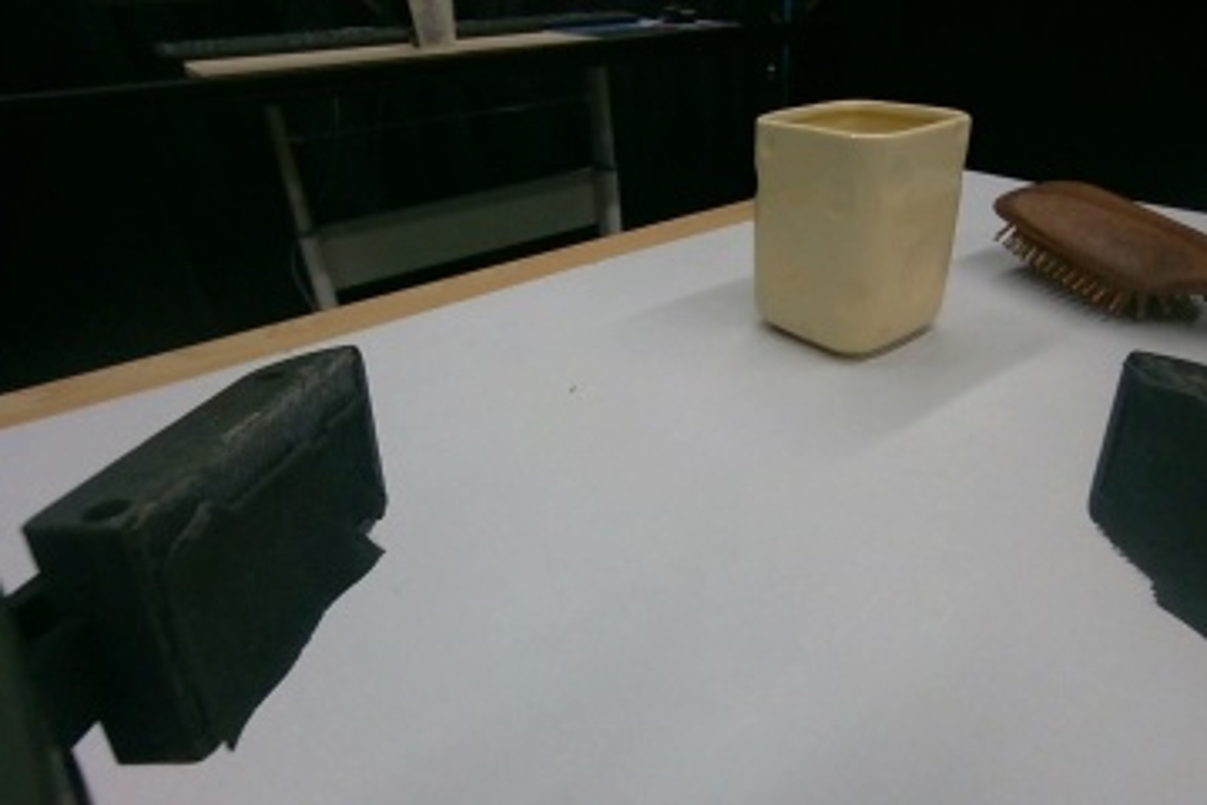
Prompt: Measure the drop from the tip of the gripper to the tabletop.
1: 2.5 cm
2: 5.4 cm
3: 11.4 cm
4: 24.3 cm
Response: 3

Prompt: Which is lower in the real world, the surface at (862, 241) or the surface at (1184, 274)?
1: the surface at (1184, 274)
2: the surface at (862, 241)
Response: 1

